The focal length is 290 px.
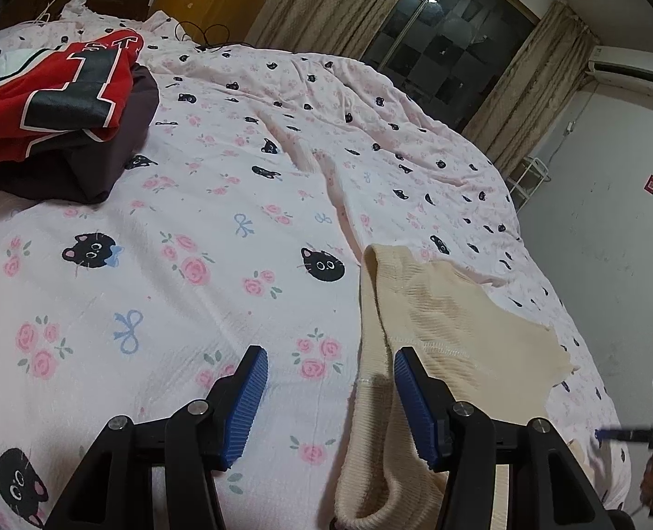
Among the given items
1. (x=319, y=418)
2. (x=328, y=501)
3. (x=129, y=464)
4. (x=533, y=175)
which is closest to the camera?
(x=129, y=464)

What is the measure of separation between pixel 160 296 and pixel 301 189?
183 mm

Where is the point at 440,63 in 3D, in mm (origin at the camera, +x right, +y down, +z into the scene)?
(813, -1469, 1557)

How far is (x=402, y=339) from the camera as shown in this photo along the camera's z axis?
158 mm

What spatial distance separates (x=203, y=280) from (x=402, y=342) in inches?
4.42

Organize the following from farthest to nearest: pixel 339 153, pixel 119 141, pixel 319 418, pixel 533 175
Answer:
pixel 533 175
pixel 339 153
pixel 119 141
pixel 319 418

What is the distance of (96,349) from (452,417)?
12.4 centimetres

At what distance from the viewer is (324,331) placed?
0.143m

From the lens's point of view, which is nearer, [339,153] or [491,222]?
[339,153]

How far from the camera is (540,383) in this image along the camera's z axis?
0.729 feet

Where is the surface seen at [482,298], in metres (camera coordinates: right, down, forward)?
(0.168, 0.034, 0.272)

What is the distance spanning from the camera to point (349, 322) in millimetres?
158

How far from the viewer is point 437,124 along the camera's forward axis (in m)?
0.823

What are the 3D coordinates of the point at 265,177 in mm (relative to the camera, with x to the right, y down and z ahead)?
(-57, -82, 254)

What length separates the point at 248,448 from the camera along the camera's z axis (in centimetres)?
8.2

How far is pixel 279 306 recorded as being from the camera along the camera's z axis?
0.456ft

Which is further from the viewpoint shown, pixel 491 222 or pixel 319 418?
pixel 491 222

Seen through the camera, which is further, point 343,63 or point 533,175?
point 533,175

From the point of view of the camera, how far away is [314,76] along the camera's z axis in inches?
27.59

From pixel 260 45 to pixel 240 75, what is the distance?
1.444 metres

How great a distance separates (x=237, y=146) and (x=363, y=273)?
0.215m

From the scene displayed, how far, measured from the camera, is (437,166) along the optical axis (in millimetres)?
740

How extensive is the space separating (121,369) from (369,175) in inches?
16.24
